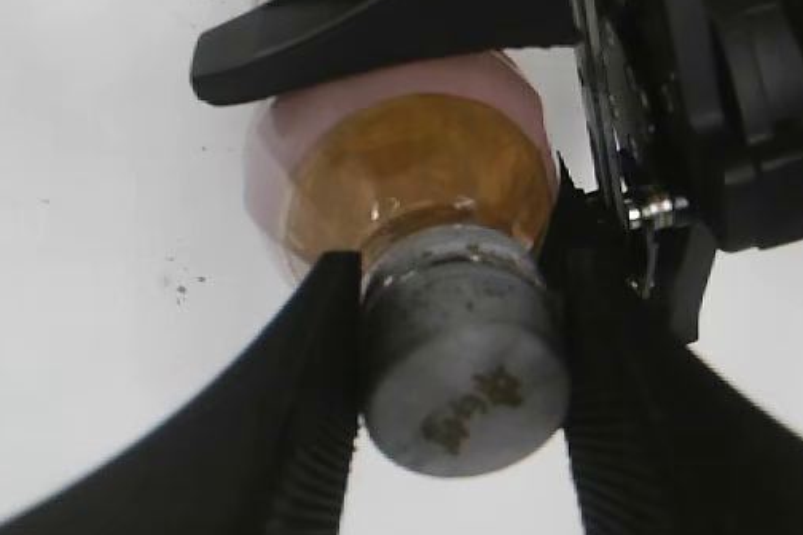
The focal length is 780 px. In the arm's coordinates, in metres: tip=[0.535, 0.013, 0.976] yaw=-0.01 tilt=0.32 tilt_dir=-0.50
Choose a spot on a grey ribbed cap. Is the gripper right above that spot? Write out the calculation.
Grey ribbed cap: pixel (470, 379)
Going straight down, the gripper lands at: (466, 319)
Gap right in the picture ≈ -0.005 m
Gap up in the picture ≈ 0.009 m (as if seen from straight overhead; perspective puts the point's pixel below the landing spot)
Picture right, in the arm's axes = (cos(yaw), sin(yaw)) = (cos(-0.01), sin(-0.01)) = (1.000, -0.010)
Picture up, in the arm's axes = (-sin(yaw), cos(yaw)) = (0.010, 1.000)
Move = gap right × picture right + gap up × picture up = -0.005 × (1.000, -0.010) + 0.009 × (0.010, 1.000) = (-0.005, 0.009) m
New position = tip + move = (0.535, 0.013) + (-0.005, 0.009) = (0.530, 0.022) m
Distance to move = √((-0.005)² + 0.009²) = 0.010 m
Lined up (within 0.02 m)? 0.010 < 0.02, so yes
